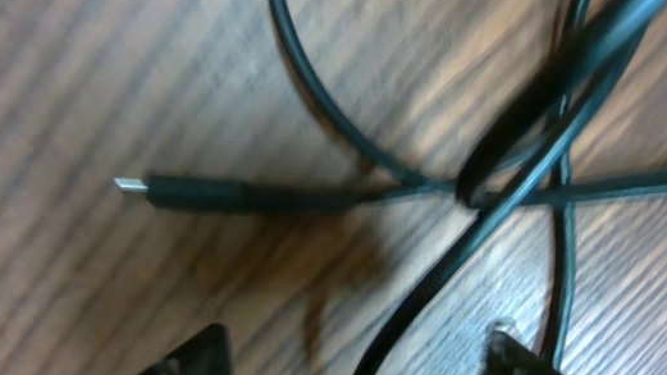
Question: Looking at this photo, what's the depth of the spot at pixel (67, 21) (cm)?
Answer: Maybe 10.8 centimeters.

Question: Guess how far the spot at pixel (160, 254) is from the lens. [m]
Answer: 0.115 meters from the camera.

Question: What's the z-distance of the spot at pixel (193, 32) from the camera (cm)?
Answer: It's roughly 11.1 centimeters from the lens.

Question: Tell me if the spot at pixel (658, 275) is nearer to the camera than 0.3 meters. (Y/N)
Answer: Y

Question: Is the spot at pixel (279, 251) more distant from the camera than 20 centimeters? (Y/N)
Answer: N

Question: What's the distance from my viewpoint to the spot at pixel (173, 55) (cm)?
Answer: Depth: 11.1 centimeters.

